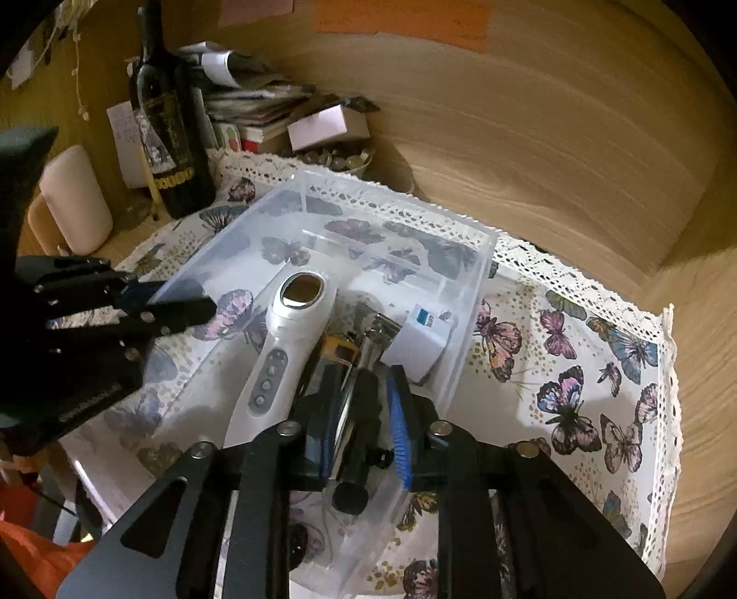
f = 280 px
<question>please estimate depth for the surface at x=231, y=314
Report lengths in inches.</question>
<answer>Approximately 8 in.</answer>
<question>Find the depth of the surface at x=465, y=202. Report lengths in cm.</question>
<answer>Approximately 33 cm.</answer>
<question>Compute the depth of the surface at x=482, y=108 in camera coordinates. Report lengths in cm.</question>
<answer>Approximately 23 cm.</answer>
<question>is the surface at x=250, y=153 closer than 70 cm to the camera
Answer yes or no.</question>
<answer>Yes.</answer>
